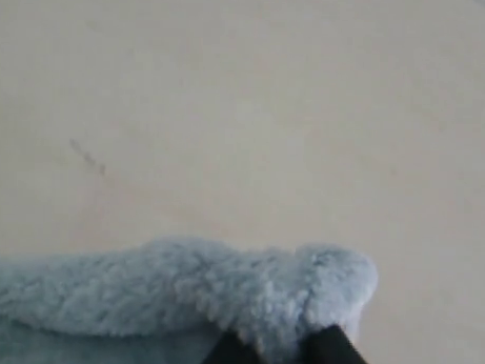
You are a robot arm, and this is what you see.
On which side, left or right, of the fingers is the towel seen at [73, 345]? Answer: Left, that's it.
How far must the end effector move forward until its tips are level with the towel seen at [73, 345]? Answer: 0.019 metres ahead.
